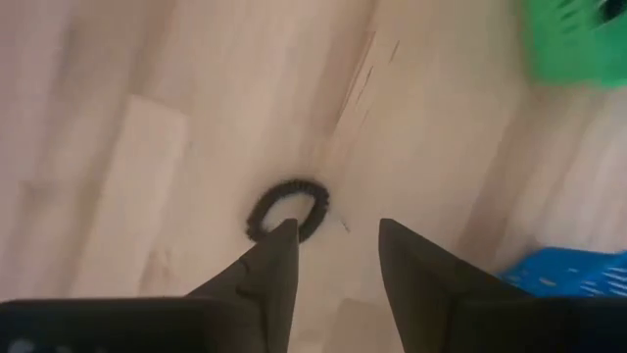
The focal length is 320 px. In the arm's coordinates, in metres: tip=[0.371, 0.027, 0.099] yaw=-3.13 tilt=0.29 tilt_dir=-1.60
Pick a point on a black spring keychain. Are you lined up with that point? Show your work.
Black spring keychain: pixel (295, 186)
Where the gripper would land: (324, 195)
Gap right in the picture ≈ -0.020 m
Gap up in the picture ≈ 0.006 m
Picture right, in the arm's axes = (cos(yaw), sin(yaw)) = (cos(-3.13), sin(-3.13)) = (-1.000, -0.012)
Picture up, in the arm's axes = (-sin(yaw), cos(yaw)) = (0.012, -1.000)
Move = gap right * picture right + gap up * picture up = -0.020 * (-1.000, -0.012) + 0.006 * (0.012, -1.000) = (0.020, -0.006) m
Target = tip + move = (0.371, 0.027) + (0.020, -0.006) = (0.391, 0.021) m
Distance to move = sqrt(0.020^2 + (-0.006)^2) = 0.021 m
Lined up (within 0.02 m)? 0.021 >= 0.02, so no
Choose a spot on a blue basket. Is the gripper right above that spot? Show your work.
Blue basket: pixel (558, 273)
Where the gripper would land: (324, 195)
Gap right in the picture ≈ 0.143 m
Gap up in the picture ≈ -0.046 m
Picture right, in the arm's axes = (cos(yaw), sin(yaw)) = (cos(-3.13), sin(-3.13)) = (-1.000, -0.012)
Picture up, in the arm's axes = (-sin(yaw), cos(yaw)) = (0.012, -1.000)
Move = gap right * picture right + gap up * picture up = 0.143 * (-1.000, -0.012) + (-0.046) * (0.012, -1.000) = (-0.144, 0.044) m
Target = tip + move = (0.371, 0.027) + (-0.144, 0.044) = (0.227, 0.071) m
Distance to move = sqrt((-0.144)^2 + 0.044^2) = 0.151 m
Lined up (within 0.02 m)? 0.151 >= 0.02, so no
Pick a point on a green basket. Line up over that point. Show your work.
Green basket: pixel (575, 39)
Where the gripper would land: (324, 195)
Gap right in the picture ≈ 0.136 m
Gap up in the picture ≈ 0.090 m
Picture right, in the arm's axes = (cos(yaw), sin(yaw)) = (cos(-3.13), sin(-3.13)) = (-1.000, -0.012)
Picture up, in the arm's axes = (-sin(yaw), cos(yaw)) = (0.012, -1.000)
Move = gap right * picture right + gap up * picture up = 0.136 * (-1.000, -0.012) + 0.090 * (0.012, -1.000) = (-0.135, -0.092) m
Target = tip + move = (0.371, 0.027) + (-0.135, -0.092) = (0.236, -0.065) m
Distance to move = sqrt((-0.135)^2 + (-0.092)^2) = 0.163 m
Lined up before moving (within 0.02 m)? 0.163 >= 0.02, so no
